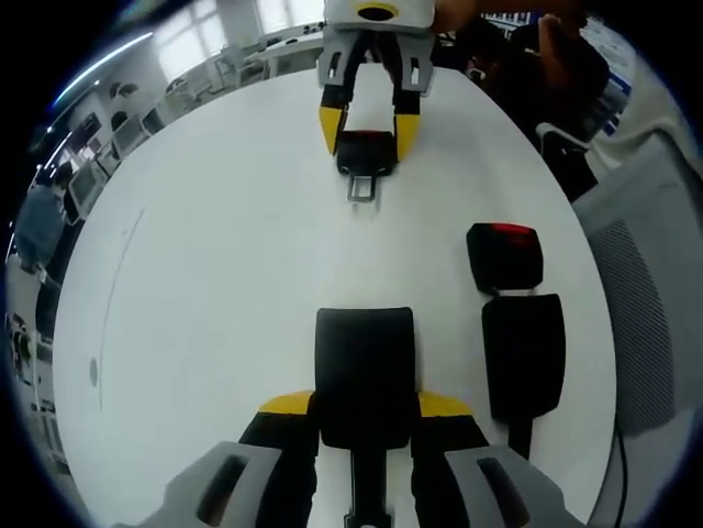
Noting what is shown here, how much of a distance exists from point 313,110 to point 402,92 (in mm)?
171

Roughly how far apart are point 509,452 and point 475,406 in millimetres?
76

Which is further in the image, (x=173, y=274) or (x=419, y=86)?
(x=173, y=274)

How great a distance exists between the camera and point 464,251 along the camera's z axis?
6.22 inches

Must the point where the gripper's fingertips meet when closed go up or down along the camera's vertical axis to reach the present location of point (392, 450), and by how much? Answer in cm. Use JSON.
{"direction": "down", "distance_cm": 4.0}

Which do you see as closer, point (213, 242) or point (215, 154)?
point (213, 242)

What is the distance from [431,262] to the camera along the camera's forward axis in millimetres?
156

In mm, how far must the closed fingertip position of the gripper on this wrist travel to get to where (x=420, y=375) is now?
33

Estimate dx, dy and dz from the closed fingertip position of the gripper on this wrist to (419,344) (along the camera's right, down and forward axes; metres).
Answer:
(0.031, -0.020, 0.019)

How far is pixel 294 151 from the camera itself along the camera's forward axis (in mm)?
216

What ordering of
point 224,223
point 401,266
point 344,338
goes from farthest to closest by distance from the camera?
point 224,223
point 401,266
point 344,338

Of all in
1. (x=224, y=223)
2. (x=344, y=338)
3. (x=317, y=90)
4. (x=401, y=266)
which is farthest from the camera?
(x=317, y=90)

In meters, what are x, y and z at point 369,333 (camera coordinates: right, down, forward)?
(0.004, 0.024, 0.104)

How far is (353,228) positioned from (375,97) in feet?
0.851

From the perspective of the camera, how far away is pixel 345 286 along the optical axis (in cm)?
15.2

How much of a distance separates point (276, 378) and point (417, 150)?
0.778 ft

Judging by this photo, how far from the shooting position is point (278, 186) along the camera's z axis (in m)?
0.194

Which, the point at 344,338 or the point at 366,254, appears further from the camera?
the point at 366,254

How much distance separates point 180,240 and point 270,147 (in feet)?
0.473

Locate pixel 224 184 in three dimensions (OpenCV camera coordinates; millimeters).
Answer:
(-149, -105, 206)

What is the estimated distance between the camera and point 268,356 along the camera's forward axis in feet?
0.446

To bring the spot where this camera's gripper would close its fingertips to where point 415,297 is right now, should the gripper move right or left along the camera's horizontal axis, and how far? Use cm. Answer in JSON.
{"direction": "right", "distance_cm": 3.1}

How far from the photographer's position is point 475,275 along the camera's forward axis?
0.143 m

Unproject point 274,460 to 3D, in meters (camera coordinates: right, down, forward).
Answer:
(-0.027, 0.054, 0.052)

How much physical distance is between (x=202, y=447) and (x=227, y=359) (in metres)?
0.077

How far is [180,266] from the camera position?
0.168 metres

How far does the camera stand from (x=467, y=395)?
120mm
